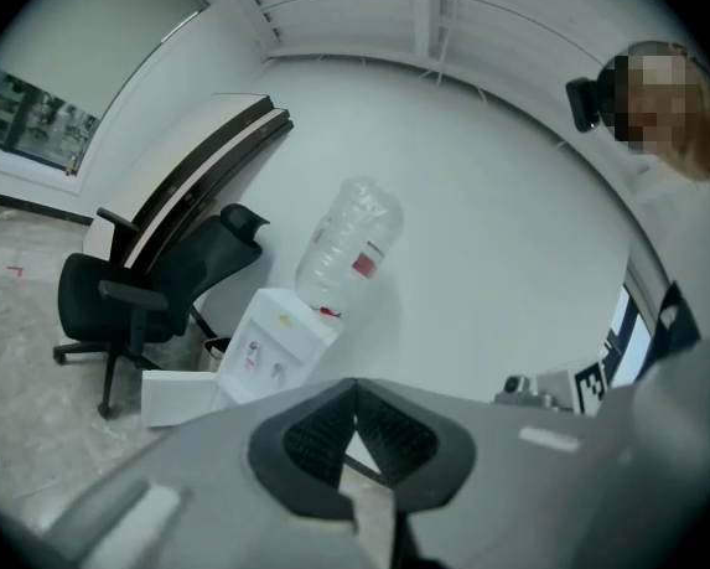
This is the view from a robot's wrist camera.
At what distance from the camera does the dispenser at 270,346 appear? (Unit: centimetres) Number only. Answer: 55
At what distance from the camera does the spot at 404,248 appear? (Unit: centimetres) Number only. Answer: 92
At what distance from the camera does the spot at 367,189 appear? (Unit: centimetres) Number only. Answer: 55
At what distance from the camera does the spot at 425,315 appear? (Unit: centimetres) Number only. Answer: 89
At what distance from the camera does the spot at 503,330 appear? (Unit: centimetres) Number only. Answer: 82
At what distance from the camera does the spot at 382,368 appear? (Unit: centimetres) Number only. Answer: 90
